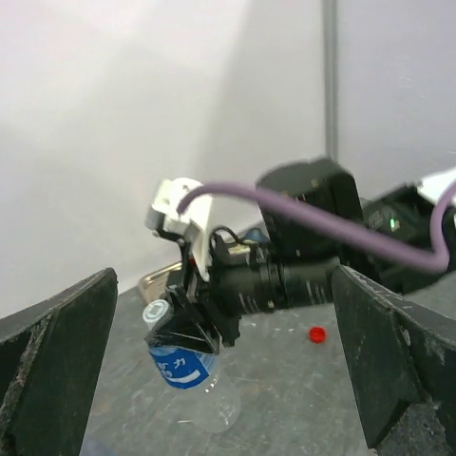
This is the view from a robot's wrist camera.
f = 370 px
Coming at the white cap at <157, 309> from the side opposite the gripper: is that from the left or right in the image? -> Left
Assuming x increases rightward, does the white cap at <157, 309> have a smaller x-coordinate than the image's centre pixel? -> Yes
